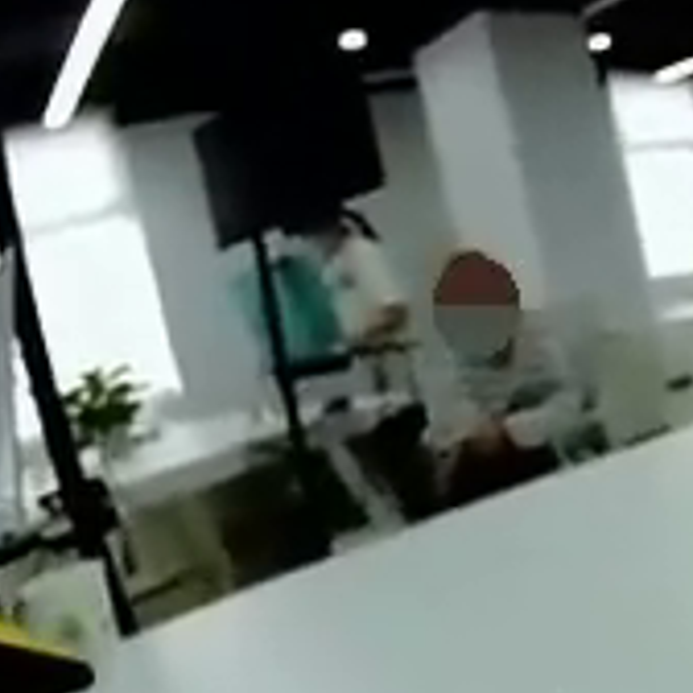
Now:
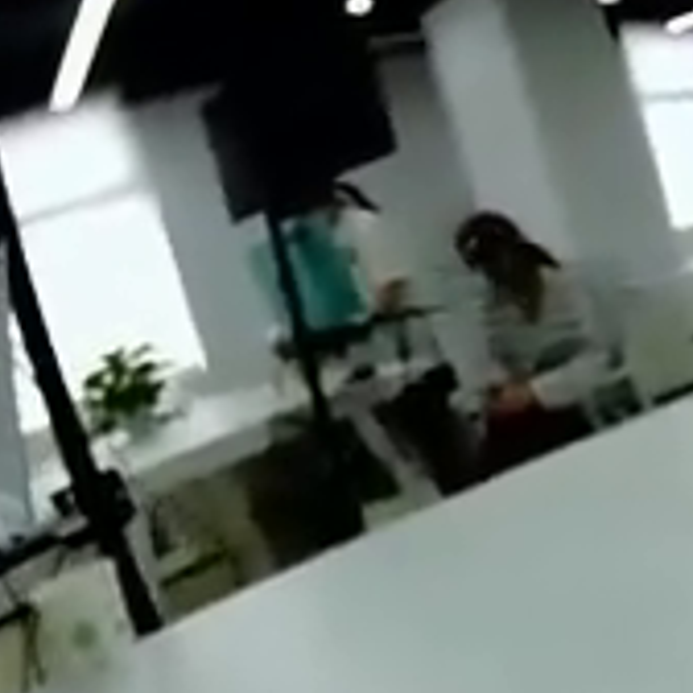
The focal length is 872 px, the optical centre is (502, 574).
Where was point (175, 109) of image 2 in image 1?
[165, 135]
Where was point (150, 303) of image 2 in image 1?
[131, 324]
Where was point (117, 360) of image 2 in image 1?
[95, 379]
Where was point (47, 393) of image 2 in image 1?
[40, 399]
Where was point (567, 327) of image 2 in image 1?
[540, 371]
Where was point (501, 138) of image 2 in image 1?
[485, 179]
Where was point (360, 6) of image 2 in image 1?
[354, 41]
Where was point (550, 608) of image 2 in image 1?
[526, 621]
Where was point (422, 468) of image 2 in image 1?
[392, 500]
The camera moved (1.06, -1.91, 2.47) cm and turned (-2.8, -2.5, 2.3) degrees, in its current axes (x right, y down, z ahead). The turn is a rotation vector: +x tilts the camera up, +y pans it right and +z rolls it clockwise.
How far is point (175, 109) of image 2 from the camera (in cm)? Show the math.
In image 1: (165, 135)
Lens distortion: too large to triangulate
Depth ≈ 384.1 cm
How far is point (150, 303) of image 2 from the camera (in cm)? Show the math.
In image 1: (131, 324)
Lens distortion: too large to triangulate
Depth ≈ 398.0 cm
